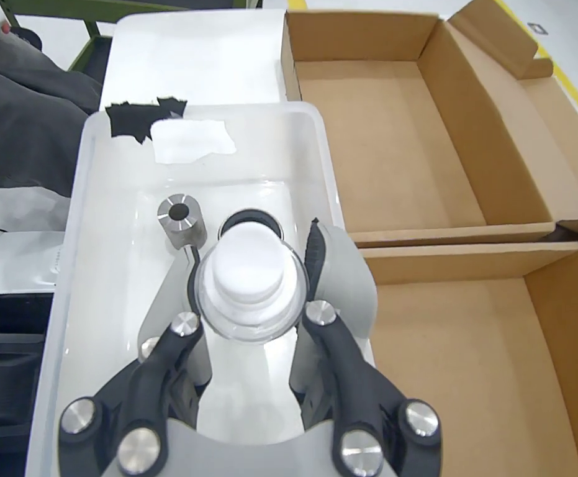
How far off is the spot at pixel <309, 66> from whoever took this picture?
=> About 0.424m
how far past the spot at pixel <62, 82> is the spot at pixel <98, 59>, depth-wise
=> About 0.531m
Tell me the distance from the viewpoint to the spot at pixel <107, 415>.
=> About 0.066m
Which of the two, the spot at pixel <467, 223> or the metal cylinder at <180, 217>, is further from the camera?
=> The spot at pixel <467, 223>
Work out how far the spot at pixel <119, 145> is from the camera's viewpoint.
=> About 0.259m
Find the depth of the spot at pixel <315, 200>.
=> About 0.262m
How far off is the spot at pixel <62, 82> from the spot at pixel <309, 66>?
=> About 0.425m
